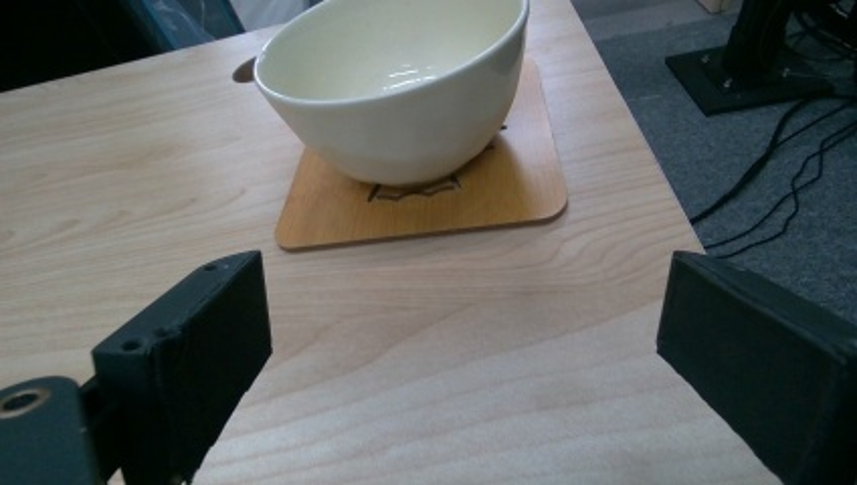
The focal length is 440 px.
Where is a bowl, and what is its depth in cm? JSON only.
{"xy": [389, 75], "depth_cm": 25.6}
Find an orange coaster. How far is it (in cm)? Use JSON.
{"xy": [504, 192], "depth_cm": 20.2}
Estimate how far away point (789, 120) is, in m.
1.070
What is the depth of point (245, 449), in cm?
15.4
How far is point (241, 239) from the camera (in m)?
0.227
